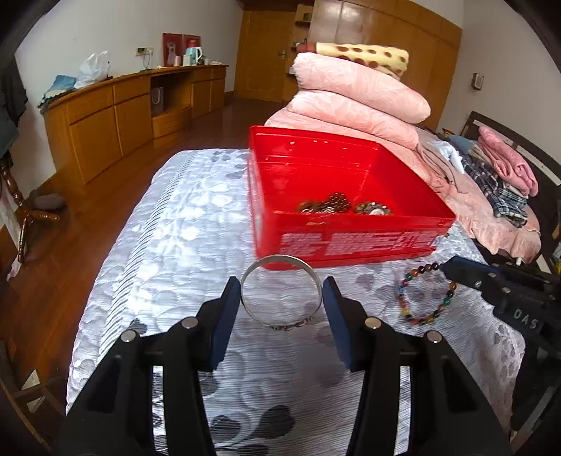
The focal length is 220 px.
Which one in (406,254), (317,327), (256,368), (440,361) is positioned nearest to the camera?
(440,361)

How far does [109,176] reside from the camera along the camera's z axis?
1.070m

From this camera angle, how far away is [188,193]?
0.271m

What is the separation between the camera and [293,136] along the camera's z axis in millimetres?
338

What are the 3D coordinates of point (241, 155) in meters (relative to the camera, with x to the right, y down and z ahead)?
(-0.075, -0.138, 0.373)

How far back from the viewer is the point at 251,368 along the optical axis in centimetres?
13.2

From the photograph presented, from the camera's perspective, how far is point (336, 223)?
172 millimetres

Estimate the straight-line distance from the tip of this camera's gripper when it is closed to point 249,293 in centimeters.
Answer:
6.1

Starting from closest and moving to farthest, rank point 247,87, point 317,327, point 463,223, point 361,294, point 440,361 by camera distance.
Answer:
point 440,361, point 317,327, point 361,294, point 463,223, point 247,87

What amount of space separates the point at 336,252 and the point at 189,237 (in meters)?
0.152

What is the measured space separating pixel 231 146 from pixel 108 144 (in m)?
0.970

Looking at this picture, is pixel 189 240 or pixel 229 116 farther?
pixel 229 116

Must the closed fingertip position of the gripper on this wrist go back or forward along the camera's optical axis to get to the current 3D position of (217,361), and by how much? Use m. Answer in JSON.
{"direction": "back", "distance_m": 0.063}

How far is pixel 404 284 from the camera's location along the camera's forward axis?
20.9 cm

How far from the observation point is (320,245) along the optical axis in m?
0.187

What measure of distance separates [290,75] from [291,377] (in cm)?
399.0

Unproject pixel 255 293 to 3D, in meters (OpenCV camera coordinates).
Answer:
(-0.023, 0.055, 0.182)

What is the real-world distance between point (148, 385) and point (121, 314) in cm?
12.4

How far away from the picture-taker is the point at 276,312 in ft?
0.561

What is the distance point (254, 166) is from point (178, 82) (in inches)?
87.39

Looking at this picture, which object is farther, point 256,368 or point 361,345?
point 256,368

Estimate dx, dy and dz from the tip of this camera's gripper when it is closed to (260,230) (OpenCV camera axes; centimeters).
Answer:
(-1.8, -3.5, 5.1)

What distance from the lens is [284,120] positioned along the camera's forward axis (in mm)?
790

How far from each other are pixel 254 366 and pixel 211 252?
117 millimetres

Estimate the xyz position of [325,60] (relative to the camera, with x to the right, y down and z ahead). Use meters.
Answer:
(0.184, -0.723, 0.696)

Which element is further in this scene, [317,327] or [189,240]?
[189,240]

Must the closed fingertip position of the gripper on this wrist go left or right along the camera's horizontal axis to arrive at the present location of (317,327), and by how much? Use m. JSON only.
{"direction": "right", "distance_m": 0.030}
